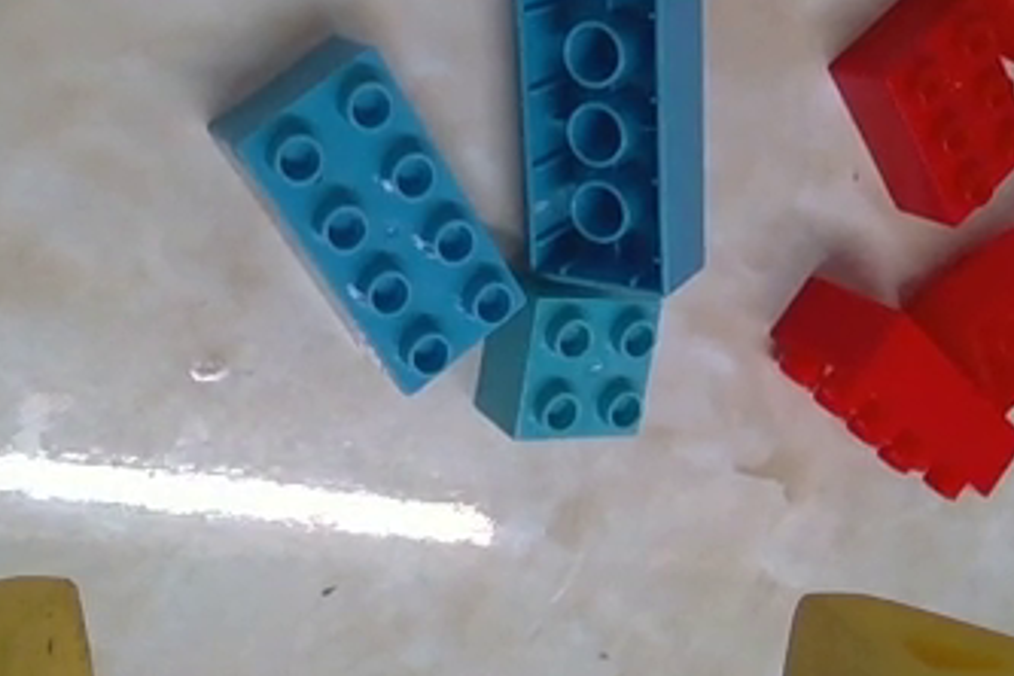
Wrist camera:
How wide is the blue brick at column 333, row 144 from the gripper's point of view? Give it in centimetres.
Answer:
about 3.2 centimetres
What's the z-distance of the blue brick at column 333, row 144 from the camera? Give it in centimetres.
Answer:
about 21.9 centimetres
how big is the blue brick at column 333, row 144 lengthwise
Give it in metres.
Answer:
about 0.065 metres
